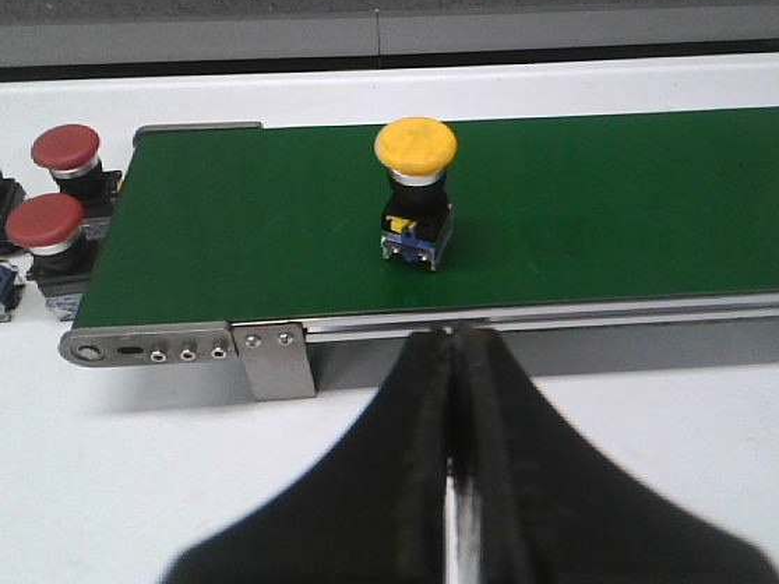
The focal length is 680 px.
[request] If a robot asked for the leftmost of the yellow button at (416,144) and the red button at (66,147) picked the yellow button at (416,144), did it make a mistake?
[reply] Yes.
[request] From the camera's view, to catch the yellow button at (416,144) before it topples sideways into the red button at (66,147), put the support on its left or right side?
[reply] Left.
